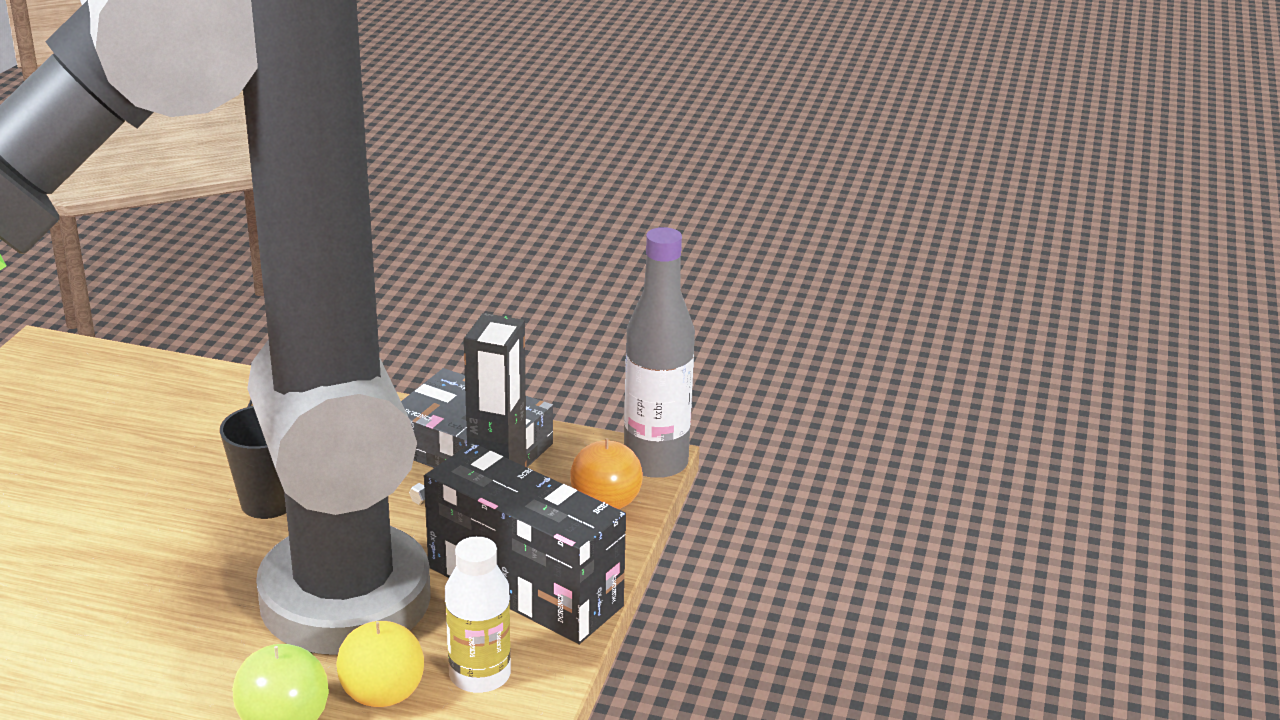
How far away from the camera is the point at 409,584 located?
1356 millimetres

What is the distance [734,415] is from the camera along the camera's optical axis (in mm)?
3230

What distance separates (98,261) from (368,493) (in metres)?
2.608

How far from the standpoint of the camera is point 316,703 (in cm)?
123.8

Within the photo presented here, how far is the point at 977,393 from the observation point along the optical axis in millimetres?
3317

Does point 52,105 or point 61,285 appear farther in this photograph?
point 61,285

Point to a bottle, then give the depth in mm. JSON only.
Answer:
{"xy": [660, 363], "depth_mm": 1485}

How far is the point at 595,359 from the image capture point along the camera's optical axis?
11.117ft

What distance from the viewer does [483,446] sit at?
4.721ft

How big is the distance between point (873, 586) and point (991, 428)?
21.64 inches

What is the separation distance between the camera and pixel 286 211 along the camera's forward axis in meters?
1.162

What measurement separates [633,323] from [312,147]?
424 mm

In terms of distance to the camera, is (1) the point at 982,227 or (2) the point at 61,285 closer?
(2) the point at 61,285

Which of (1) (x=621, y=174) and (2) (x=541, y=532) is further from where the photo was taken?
(1) (x=621, y=174)

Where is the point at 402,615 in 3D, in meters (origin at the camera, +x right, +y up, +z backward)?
(-0.186, -0.200, -1.341)

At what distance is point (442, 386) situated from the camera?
5.205 ft

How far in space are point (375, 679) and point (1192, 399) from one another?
242.8 cm

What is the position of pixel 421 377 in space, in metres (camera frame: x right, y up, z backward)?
(-0.423, -0.034, -3.315)
